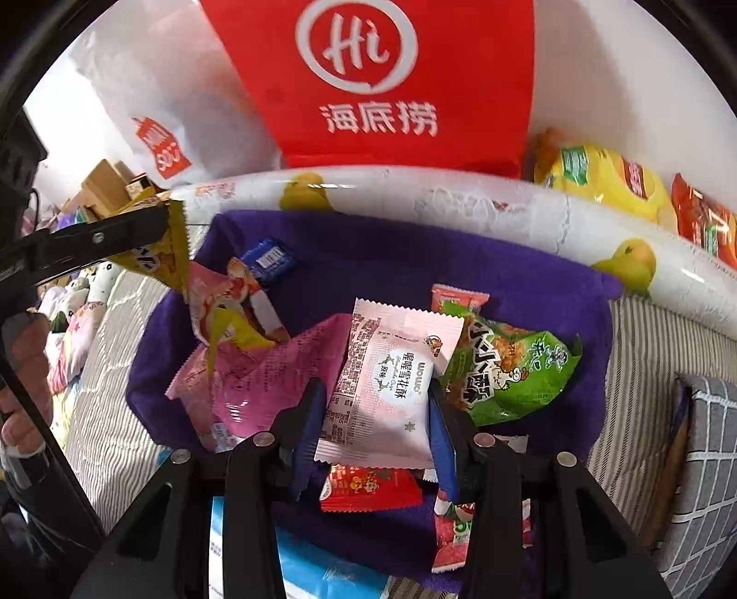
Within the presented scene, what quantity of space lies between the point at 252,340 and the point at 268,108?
0.200 metres

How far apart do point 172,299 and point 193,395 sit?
0.308 ft

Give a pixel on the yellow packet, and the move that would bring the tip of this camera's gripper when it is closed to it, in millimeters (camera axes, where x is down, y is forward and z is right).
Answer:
(168, 257), offset (-67, -5, -114)

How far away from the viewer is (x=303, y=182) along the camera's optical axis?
0.644ft

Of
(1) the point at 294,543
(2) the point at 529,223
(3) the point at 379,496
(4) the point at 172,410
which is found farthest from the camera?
(4) the point at 172,410

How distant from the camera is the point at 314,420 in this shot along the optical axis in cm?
9.0

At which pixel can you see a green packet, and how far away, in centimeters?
[511,368], 11.5 centimeters

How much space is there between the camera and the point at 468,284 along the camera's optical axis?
186mm

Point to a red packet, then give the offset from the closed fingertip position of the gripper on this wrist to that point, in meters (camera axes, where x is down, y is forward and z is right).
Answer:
(368,488), offset (0.056, 0.000, -0.004)

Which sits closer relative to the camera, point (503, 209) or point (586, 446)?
point (586, 446)

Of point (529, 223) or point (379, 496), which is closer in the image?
point (379, 496)

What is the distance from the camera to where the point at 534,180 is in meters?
0.197

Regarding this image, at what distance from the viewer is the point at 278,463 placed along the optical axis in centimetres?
6.9

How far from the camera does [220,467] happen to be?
0.216 ft

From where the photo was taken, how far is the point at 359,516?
0.135m

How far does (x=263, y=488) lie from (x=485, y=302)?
16.4 centimetres

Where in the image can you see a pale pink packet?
[387,387]

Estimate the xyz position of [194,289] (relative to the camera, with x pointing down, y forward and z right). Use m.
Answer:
(-0.018, 0.177, -0.132)

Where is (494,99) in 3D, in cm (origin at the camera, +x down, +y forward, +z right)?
(-13.4, 12.9, 7.5)

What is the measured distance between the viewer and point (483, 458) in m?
0.068

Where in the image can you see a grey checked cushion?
(710, 437)

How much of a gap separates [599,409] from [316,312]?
20.1 centimetres
